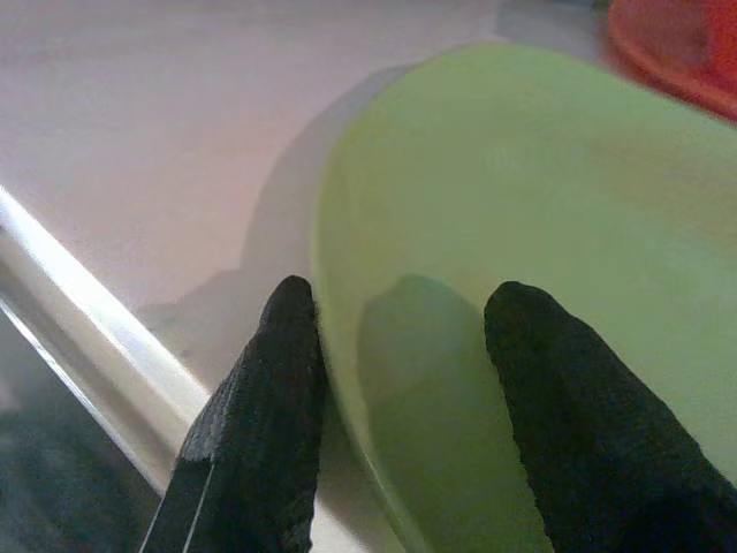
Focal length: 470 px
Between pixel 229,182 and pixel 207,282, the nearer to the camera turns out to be pixel 207,282.
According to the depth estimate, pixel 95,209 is 126 mm from the camera.
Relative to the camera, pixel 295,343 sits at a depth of 74 mm.
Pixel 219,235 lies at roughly 124 mm from the camera.
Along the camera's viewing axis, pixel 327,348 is 81 mm out.
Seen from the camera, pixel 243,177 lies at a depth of 139 mm.
